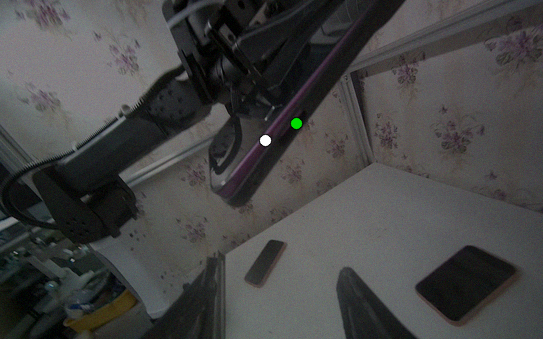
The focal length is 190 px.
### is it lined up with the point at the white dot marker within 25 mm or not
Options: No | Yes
No

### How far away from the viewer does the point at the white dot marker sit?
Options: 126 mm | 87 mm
87 mm

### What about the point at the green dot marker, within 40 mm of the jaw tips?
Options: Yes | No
No

